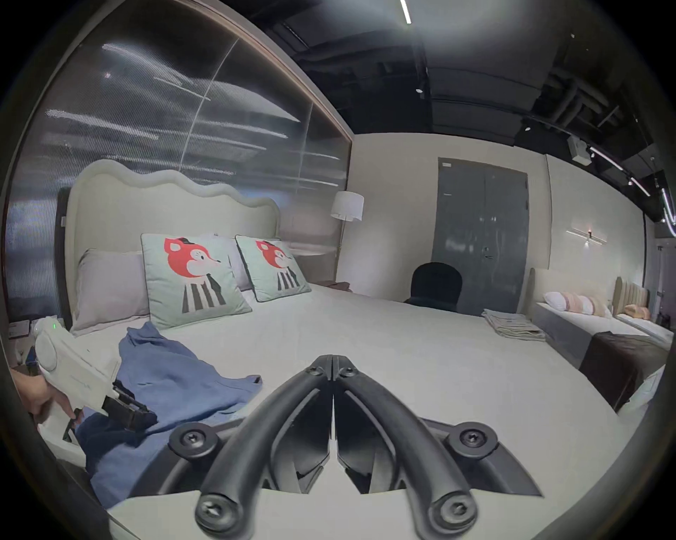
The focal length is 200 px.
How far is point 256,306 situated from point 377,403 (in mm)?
880

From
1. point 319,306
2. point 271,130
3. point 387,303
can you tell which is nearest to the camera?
point 319,306

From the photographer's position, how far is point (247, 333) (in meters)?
0.591

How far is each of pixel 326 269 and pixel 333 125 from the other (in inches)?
80.61

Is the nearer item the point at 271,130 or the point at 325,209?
the point at 271,130

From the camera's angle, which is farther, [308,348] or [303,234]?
[303,234]

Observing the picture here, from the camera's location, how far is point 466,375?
44.4 cm

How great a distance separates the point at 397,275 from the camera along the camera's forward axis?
2.697 metres

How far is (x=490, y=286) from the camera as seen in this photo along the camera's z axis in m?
2.217

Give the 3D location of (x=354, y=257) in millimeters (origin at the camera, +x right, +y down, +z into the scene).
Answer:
(232, -197, 2907)

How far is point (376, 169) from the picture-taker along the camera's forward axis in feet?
8.950

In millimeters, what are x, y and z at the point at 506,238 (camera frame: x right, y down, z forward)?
(2288, -448, 2077)

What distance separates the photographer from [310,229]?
2.251m

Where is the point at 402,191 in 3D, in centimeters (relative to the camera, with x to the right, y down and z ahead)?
(92.0, -113.5, 260.2)

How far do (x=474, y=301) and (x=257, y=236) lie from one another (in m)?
2.720

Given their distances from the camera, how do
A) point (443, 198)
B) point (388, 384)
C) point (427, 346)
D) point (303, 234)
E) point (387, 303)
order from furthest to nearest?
point (443, 198), point (303, 234), point (387, 303), point (427, 346), point (388, 384)

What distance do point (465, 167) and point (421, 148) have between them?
0.695 meters

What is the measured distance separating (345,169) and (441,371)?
303.5 centimetres

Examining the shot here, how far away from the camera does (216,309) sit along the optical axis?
0.630m

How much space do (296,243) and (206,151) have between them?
1.263 metres

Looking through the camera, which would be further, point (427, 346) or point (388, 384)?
point (427, 346)

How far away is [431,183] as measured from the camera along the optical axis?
2439 millimetres

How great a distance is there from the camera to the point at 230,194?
116.1 cm
